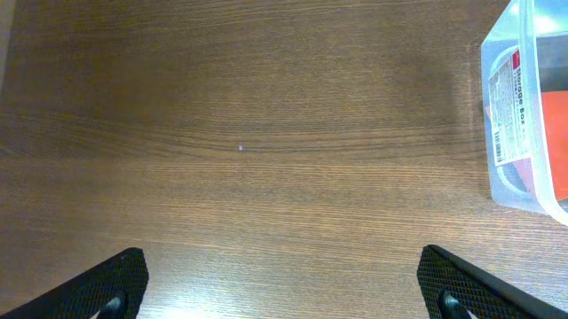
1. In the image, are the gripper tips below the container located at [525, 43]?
Yes.
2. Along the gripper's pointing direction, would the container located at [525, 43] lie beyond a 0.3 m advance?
no
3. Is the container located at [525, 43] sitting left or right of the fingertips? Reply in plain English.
Aligning the TCP with the container located at [525, 43] requires a shift to the right.
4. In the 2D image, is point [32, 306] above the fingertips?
No.
